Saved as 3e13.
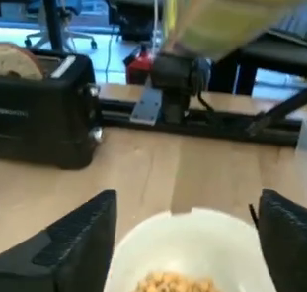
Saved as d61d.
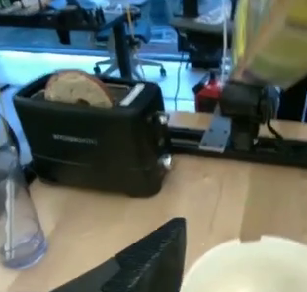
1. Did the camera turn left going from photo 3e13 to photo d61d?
Yes
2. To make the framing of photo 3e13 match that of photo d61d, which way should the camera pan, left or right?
Left
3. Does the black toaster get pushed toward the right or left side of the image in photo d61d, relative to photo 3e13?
Right
